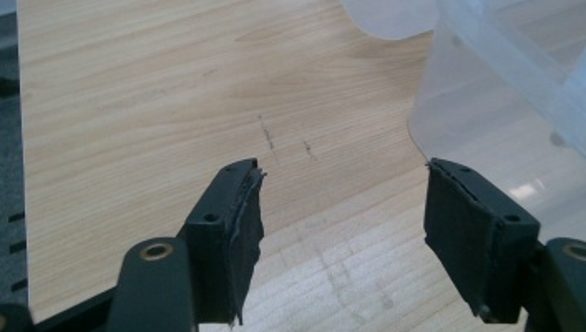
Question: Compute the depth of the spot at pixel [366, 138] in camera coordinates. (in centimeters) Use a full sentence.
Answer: The range from the camera to the spot at pixel [366, 138] is 23.2 cm.

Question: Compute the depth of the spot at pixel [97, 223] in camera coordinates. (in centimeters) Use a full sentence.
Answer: The range from the camera to the spot at pixel [97, 223] is 21.2 cm.

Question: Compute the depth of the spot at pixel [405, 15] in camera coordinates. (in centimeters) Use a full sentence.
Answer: The range from the camera to the spot at pixel [405, 15] is 29.1 cm.

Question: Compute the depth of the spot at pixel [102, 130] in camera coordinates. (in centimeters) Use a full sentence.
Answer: The range from the camera to the spot at pixel [102, 130] is 24.7 cm.

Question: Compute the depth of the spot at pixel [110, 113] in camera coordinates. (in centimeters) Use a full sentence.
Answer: The range from the camera to the spot at pixel [110, 113] is 25.5 cm.

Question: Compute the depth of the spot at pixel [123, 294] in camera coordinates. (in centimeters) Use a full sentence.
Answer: The range from the camera to the spot at pixel [123, 294] is 5.8 cm.

